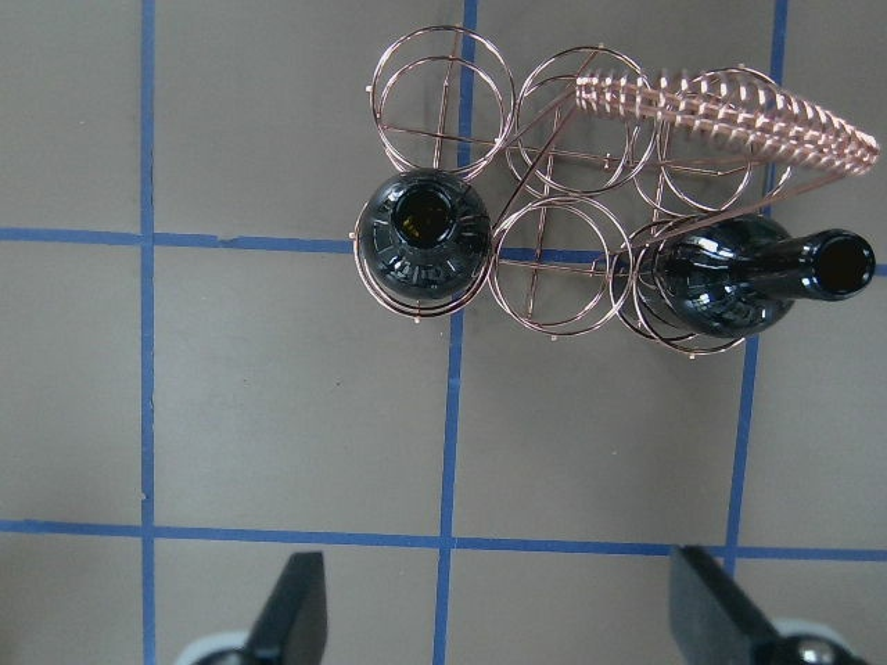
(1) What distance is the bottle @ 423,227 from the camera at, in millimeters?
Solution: approximately 250 mm
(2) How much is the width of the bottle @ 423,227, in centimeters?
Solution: approximately 6.9 cm
